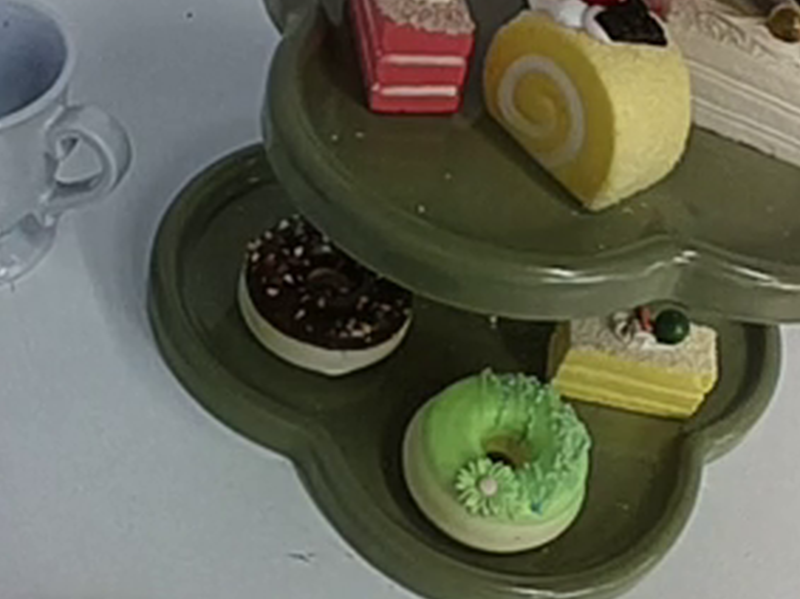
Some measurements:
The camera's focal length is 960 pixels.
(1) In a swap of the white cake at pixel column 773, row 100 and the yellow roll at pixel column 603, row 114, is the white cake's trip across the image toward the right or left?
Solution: left
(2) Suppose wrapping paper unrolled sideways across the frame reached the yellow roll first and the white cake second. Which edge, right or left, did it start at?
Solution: left
